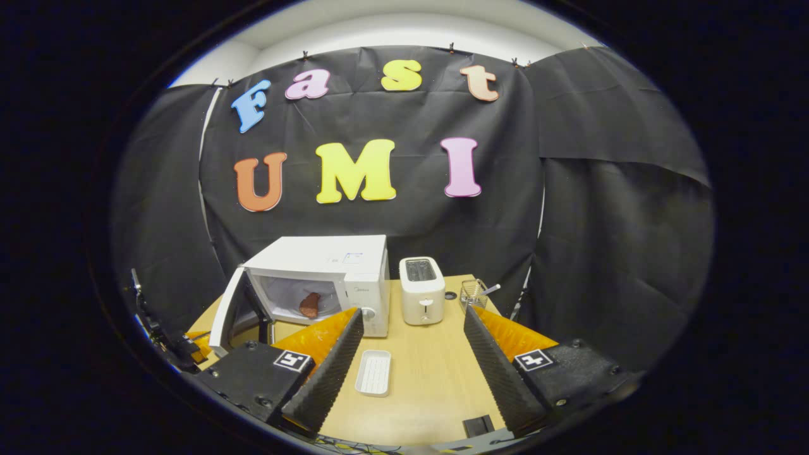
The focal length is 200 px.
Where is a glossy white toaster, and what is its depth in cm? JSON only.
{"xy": [421, 290], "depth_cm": 52.7}
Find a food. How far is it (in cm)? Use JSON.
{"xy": [309, 304], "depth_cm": 56.6}
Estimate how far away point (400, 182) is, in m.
0.860
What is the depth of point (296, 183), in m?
0.803
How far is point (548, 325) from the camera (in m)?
0.782
